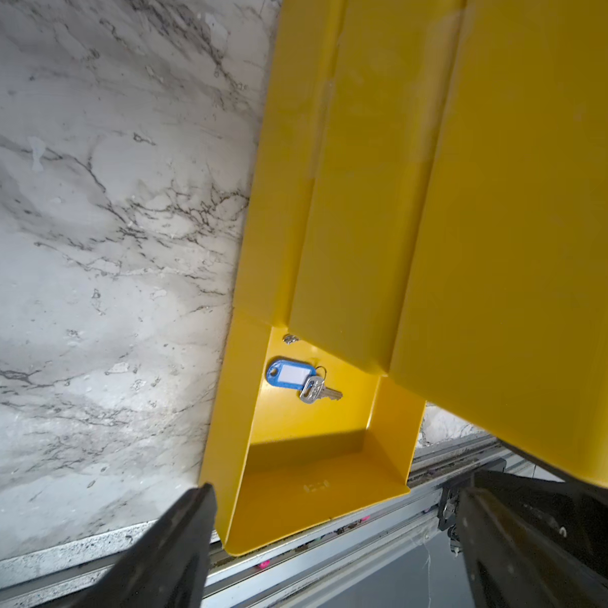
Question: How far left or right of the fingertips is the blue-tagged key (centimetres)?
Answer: Left 3.9cm

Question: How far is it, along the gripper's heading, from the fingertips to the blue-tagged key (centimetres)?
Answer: About 16.6cm

